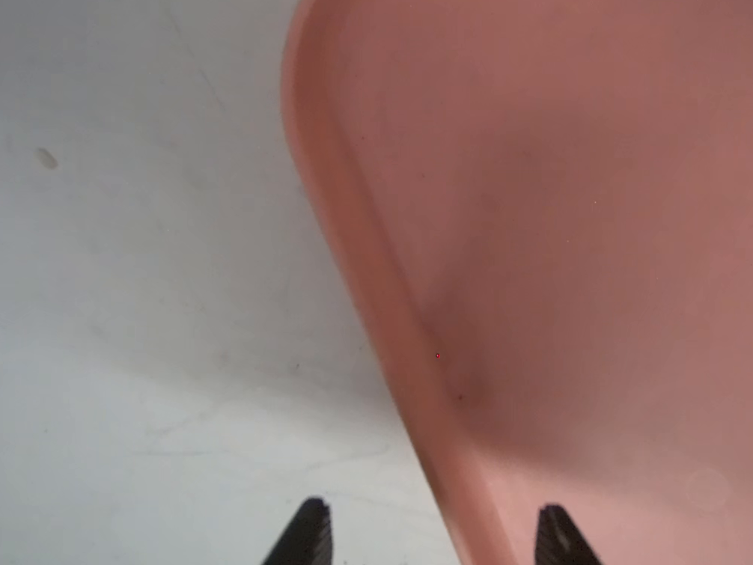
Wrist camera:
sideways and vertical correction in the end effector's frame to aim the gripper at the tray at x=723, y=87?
right 2.3 inches and up 2.7 inches

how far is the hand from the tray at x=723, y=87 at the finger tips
approx. 3.9 inches

